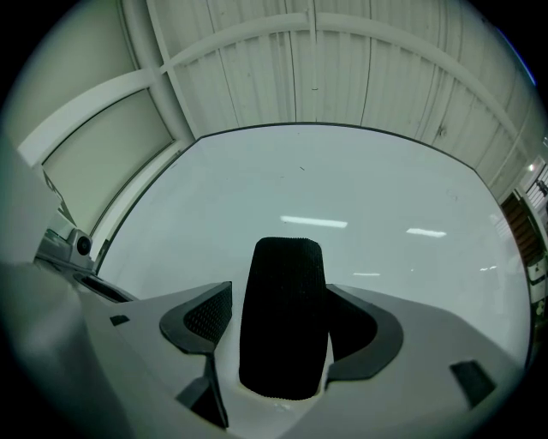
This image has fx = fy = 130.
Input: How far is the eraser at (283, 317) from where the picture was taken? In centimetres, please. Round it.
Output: I'd say 7 cm.
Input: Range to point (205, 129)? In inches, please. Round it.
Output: Estimated at 50 in.
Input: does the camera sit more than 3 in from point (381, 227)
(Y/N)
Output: Y
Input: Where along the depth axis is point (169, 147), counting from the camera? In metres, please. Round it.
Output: 1.21 m or so.
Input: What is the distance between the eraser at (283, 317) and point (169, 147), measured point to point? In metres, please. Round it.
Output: It comes to 1.97 m.
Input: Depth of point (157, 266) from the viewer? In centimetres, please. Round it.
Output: Looks like 14 cm.
